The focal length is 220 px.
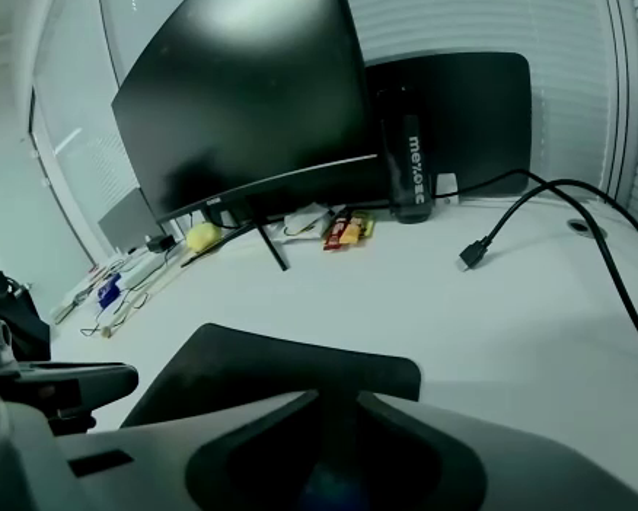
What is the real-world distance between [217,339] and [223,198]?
0.835 ft

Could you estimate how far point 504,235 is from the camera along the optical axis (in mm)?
242

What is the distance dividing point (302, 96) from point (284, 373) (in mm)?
294

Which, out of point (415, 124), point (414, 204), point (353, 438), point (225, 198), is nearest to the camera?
point (353, 438)

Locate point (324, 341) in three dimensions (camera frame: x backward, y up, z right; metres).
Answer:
(-0.188, -0.078, 0.004)

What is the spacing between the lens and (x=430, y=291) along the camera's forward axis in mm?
201

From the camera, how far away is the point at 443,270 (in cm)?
22.3

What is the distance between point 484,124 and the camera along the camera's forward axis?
27.3 cm

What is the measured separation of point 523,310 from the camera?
5.64 inches

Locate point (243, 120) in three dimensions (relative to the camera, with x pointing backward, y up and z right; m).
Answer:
(-0.287, 0.191, -0.106)

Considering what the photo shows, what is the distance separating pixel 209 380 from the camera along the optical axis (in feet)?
0.589

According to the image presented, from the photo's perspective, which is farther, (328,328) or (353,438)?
(328,328)

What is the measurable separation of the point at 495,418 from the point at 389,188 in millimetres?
324

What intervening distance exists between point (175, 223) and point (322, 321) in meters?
0.802

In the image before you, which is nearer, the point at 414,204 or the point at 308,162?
the point at 308,162

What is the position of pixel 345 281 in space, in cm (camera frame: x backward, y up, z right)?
(-25.6, -3.1, 3.2)

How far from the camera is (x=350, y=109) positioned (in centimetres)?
22.3

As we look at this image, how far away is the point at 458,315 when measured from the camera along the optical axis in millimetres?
166

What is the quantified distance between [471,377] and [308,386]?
12.3cm

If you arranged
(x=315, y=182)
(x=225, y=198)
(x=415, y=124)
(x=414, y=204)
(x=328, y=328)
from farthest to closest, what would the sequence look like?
(x=315, y=182), (x=225, y=198), (x=414, y=204), (x=415, y=124), (x=328, y=328)

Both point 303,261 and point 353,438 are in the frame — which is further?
point 303,261

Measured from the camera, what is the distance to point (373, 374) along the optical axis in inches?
5.63

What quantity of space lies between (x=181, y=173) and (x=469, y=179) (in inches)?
21.13
